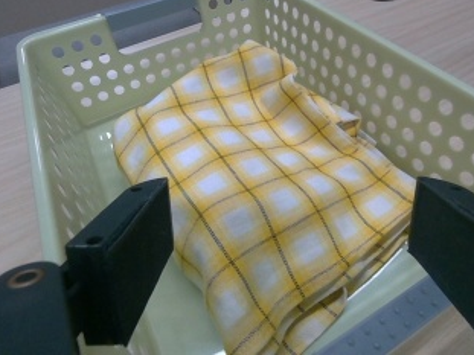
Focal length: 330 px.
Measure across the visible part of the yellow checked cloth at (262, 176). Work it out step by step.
True span ≈ 18.7 cm
Edge pixels: (194, 71), (344, 304)
Apparent span = √((344 - 194)² + (304 - 71)²) = 277 px
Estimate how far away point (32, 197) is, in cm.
25.2
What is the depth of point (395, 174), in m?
0.215
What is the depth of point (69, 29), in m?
0.252
